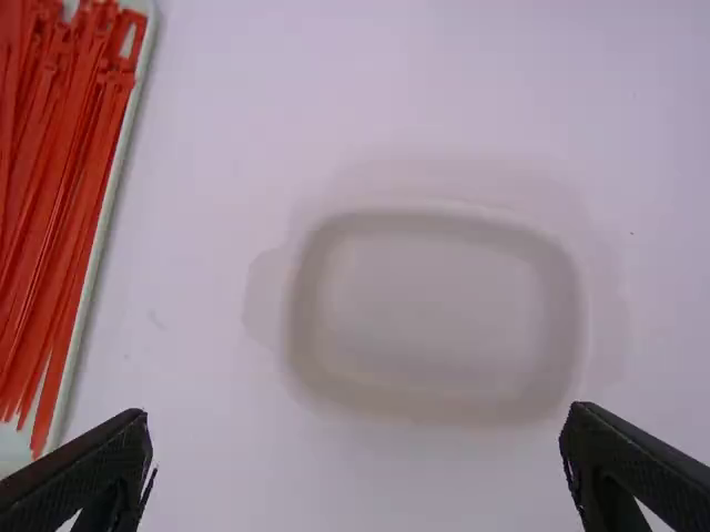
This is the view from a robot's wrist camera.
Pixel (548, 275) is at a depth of 11.7 inches.
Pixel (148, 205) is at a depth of 12.7 inches.
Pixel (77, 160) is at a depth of 12.6 inches.
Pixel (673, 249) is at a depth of 12.4 inches.
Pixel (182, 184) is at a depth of 12.8 inches.
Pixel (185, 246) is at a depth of 12.6 inches.
